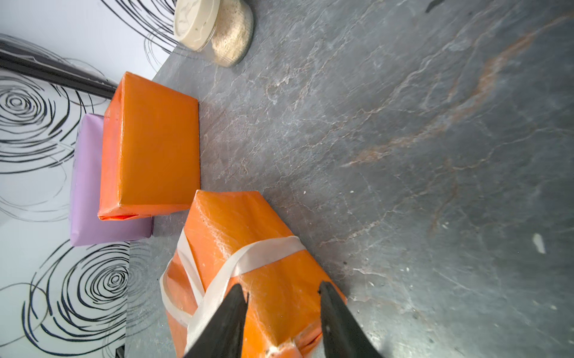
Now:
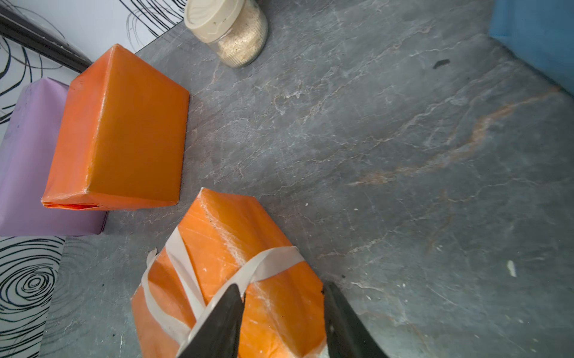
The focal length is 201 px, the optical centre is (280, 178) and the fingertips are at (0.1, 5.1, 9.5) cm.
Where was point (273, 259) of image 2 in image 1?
[260, 251]
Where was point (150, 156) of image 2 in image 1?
[169, 166]
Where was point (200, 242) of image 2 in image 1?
[198, 241]
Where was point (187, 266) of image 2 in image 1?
[192, 262]
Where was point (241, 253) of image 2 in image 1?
[227, 248]
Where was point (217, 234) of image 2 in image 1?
[208, 232]
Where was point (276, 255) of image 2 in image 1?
[263, 247]
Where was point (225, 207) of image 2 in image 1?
[217, 206]
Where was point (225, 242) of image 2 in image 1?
[214, 239]
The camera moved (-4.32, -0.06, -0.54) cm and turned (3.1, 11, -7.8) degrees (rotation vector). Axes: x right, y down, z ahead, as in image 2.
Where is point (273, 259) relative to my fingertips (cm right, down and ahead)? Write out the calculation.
Match in image 1: (260, 251)
Lens distortion: small
With the camera's turn undone = (260, 251) rotated by (-3.1, -11, 7.8) degrees = (208, 261)
Parallax in x = 208 - 273 = -65 px
Pixels from centre = 208 - 280 = -72 px
Depth = (focal length * move right - pixels from centre * move ahead) / parallax = (201 * (-4.32) - (-72) * (-0.54)) / (-65) = (-868.32 - 38.88) / (-65) = -907.2 / (-65) = 14.0 cm
Right of the camera: about -0.5 cm
Down from the camera: about 5.3 cm
From the fingertips = (right, down, depth) - fingertips = (-0.5, 5.3, 14.0) - (0.1, 5.1, 9.5) = (-0.6, 0.2, 4.5) cm
Between the fingers? no
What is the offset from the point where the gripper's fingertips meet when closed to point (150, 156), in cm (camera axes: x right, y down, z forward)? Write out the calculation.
Match in image 1: (169, 166)
Lens distortion: small
With the camera's turn undone = (169, 166) rotated by (-3.1, -11, 7.8) degrees = (115, 156)
Parallax in x = 115 - 150 = -35 px
Pixels from centre = 115 - 280 = -165 px
Depth = (focal length * move right - pixels from centre * move ahead) / parallax = (201 * (-4.32) - (-165) * (-0.54)) / (-35) = (-868.32 - 89.1) / (-35) = -957.42 / (-35) = 27.4 cm
Right of the camera: about -17.8 cm
Down from the camera: about -2.7 cm
From the fingertips = (right, down, depth) - fingertips = (-17.8, -2.7, 27.4) - (0.1, 5.1, 9.5) = (-17.9, -7.8, 17.9) cm
Between the fingers? no
